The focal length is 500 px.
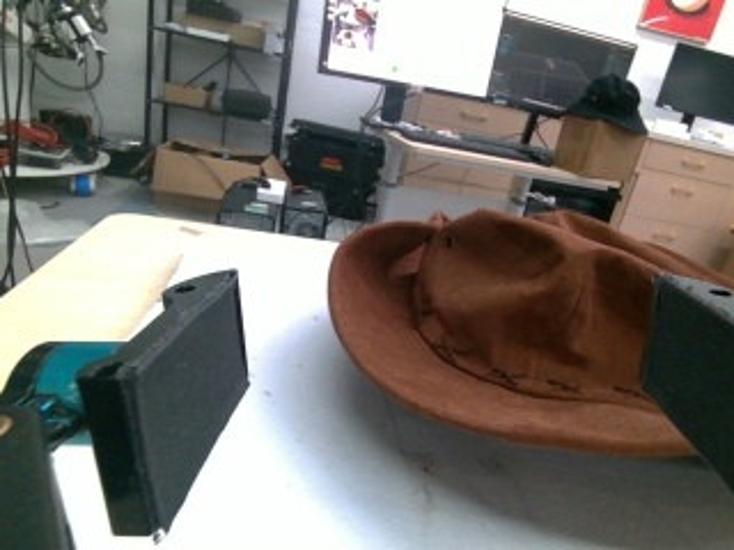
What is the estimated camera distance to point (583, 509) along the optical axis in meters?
0.22

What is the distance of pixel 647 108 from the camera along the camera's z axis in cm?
326.7

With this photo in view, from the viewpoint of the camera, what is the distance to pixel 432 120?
2755 mm

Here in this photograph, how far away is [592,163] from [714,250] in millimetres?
2042

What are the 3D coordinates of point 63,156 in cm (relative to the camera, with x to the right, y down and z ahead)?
(-151.8, -59.3, 256.8)

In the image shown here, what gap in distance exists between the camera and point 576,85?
78.06 inches

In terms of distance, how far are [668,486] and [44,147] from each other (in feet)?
9.84

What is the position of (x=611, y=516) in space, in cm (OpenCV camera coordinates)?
(10.9, 10.8, 21.4)

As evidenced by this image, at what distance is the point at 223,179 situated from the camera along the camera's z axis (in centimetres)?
264.8

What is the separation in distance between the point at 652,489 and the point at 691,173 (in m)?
3.33

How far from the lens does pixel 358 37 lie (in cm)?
172.0

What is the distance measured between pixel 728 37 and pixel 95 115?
4.09 metres

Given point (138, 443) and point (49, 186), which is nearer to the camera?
point (138, 443)

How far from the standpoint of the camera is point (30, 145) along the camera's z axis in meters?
2.54

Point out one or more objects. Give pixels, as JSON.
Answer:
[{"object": "hat", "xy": [517, 319]}]

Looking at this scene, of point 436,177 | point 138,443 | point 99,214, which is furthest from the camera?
point 436,177

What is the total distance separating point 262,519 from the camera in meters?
0.19

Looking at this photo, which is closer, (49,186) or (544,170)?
(544,170)
